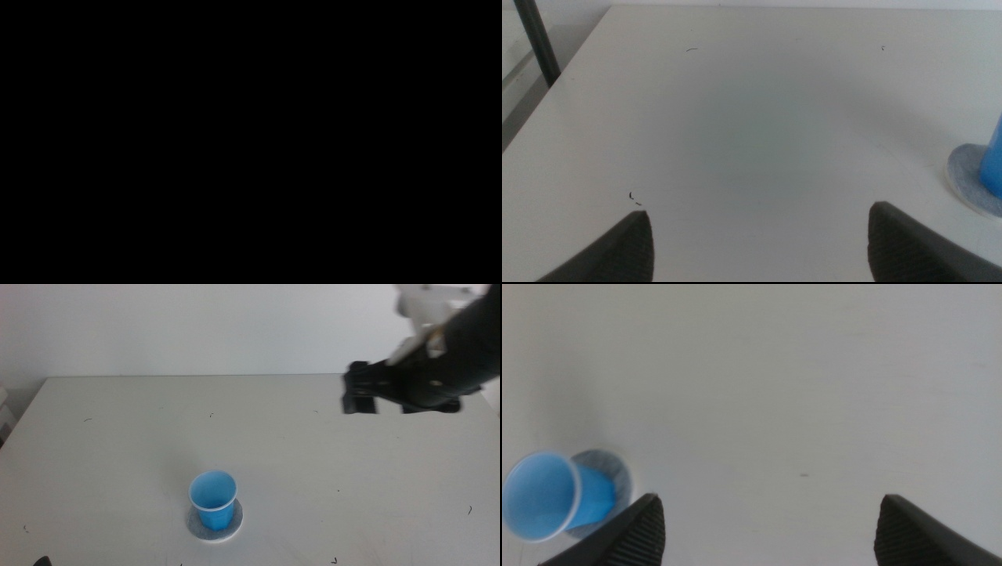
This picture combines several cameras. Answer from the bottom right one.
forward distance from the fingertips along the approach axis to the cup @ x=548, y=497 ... 6.8 in.
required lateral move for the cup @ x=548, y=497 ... Left.
